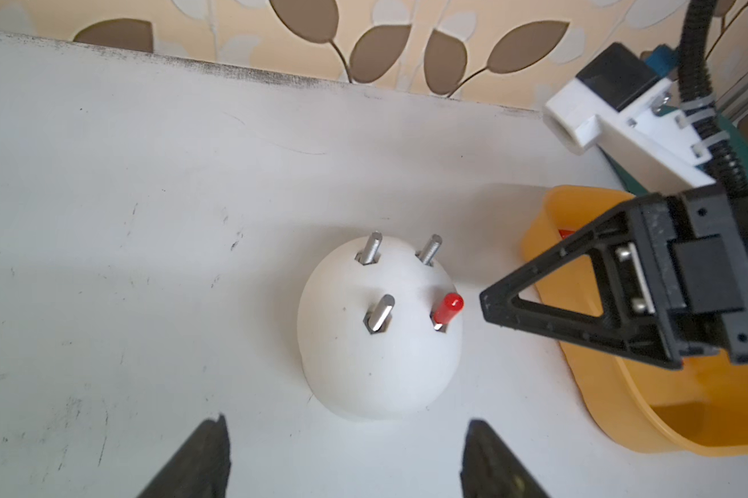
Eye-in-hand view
fingers to the yellow tray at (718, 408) forward along the approach axis	18.0 cm
camera-to-red cap distance	21.2 cm
the red cap lateral displacement from the gripper axis	5.9 cm to the right
the yellow tray L-R distance from jaws	34.6 cm to the right
